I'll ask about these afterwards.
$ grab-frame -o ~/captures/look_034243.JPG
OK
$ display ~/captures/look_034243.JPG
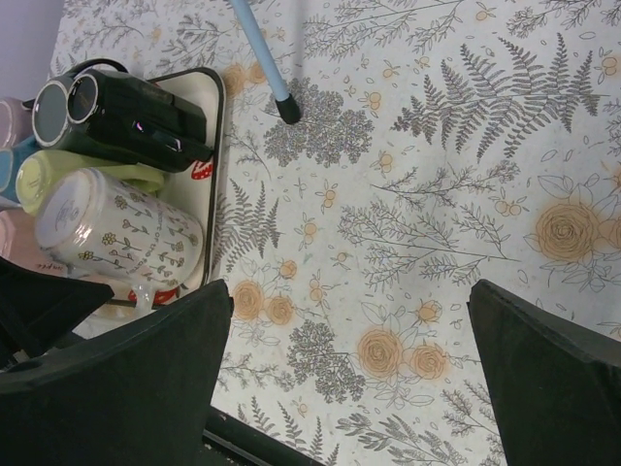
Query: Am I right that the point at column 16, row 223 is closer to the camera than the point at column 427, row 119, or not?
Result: no
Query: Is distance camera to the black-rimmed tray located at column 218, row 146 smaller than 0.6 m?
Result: yes
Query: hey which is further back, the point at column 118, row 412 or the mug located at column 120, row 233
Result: mug located at column 120, row 233
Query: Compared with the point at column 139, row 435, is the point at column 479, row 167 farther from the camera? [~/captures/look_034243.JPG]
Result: yes
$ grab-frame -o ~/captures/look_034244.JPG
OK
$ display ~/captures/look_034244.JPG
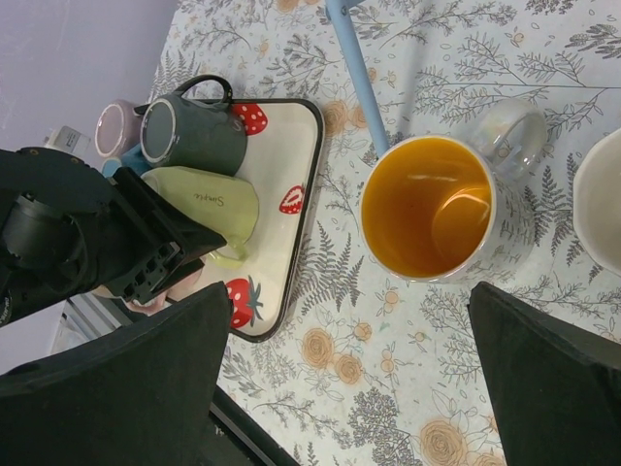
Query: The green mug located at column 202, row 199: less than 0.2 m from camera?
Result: no
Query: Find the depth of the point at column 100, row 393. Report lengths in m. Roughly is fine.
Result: 0.08
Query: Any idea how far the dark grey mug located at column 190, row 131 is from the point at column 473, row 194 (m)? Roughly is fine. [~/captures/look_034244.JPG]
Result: 0.30
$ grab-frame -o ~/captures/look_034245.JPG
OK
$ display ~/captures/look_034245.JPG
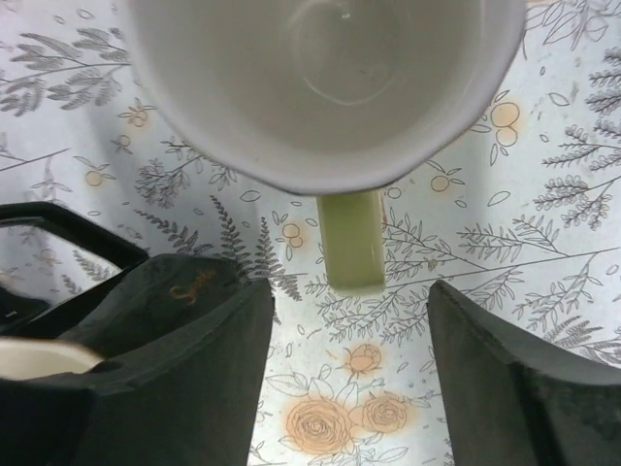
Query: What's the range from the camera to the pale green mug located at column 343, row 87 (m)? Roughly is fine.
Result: 0.19
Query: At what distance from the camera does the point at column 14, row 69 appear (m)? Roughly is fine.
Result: 0.22
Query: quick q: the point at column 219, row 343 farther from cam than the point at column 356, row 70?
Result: no
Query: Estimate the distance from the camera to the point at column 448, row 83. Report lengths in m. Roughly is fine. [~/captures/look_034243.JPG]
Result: 0.34
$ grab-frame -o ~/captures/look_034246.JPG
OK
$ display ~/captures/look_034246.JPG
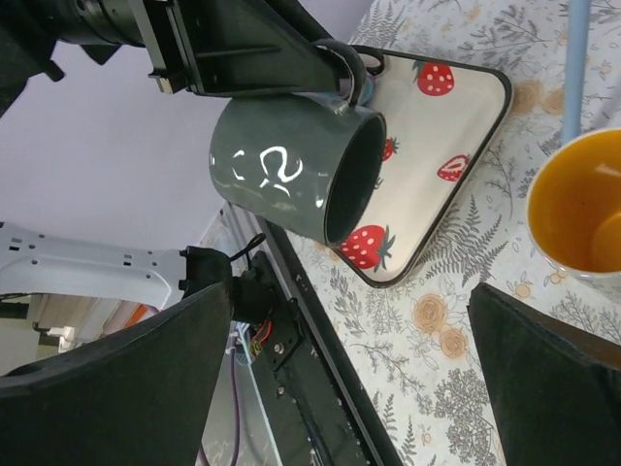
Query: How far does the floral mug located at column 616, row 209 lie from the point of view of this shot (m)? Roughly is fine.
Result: 0.29
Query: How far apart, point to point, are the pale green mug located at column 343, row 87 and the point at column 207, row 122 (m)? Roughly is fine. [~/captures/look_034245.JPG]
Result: 0.11
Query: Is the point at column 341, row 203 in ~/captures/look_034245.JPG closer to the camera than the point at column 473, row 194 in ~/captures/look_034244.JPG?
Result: yes
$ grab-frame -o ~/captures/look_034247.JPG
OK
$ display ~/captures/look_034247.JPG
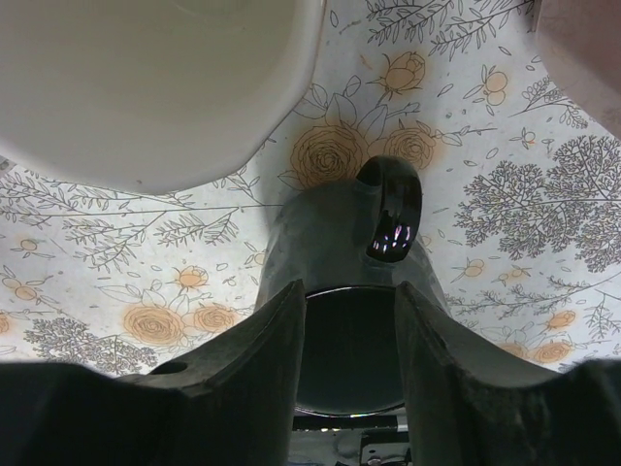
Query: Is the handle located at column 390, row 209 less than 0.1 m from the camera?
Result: no
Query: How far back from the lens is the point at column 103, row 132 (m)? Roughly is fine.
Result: 0.10
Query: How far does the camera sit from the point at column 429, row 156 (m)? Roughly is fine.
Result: 0.21
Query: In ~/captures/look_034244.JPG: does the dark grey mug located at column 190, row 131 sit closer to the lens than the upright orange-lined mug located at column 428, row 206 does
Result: no
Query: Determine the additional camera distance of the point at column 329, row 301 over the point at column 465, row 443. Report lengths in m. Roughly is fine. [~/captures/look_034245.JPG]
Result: 0.13
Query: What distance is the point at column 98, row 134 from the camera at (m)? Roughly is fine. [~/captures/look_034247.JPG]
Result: 0.10
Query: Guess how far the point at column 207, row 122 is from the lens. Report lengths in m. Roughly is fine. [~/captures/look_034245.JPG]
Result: 0.10
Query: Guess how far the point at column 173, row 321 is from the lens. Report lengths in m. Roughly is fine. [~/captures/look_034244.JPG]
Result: 0.11
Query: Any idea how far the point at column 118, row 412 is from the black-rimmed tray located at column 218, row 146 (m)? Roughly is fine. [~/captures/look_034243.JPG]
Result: 0.39
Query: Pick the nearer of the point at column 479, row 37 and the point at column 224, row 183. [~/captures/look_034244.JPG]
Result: point at column 479, row 37
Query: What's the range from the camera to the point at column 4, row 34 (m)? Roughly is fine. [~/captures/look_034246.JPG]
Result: 0.26
